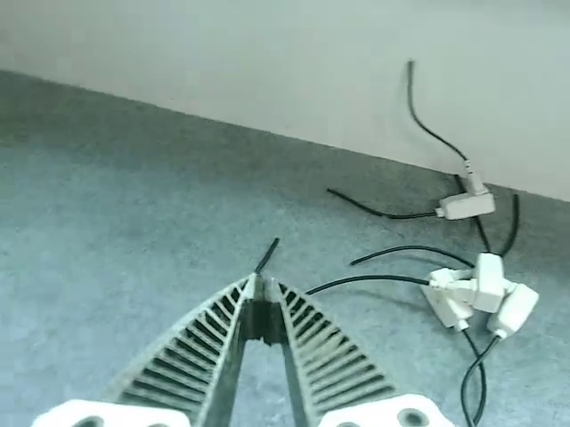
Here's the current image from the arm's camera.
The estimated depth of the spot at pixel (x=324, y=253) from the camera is 0.43 m.
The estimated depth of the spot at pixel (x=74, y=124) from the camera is 0.54 m.
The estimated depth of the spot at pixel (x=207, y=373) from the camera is 0.09 m.
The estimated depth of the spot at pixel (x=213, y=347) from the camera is 0.10 m.
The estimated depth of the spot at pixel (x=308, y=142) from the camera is 0.52 m.
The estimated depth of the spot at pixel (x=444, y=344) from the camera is 0.37 m.
